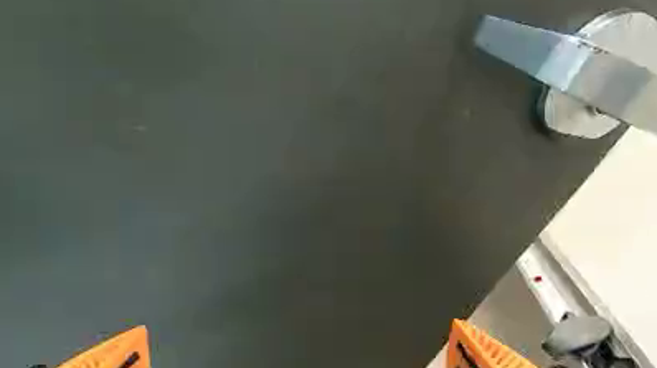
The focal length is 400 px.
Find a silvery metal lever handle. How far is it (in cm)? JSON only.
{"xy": [601, 78], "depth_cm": 18.7}
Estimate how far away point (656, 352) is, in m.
0.580
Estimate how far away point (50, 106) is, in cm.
19.3
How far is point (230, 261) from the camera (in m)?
0.282
